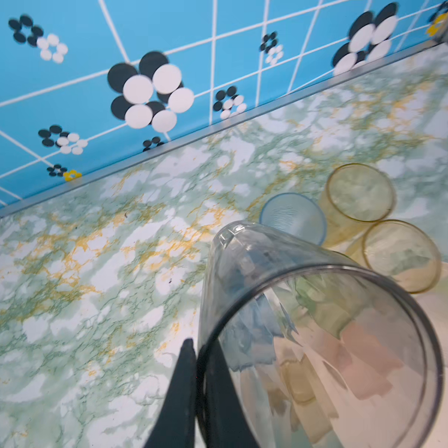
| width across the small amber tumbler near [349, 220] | 0.093 metres. |
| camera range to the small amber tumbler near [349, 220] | 0.320 metres. |
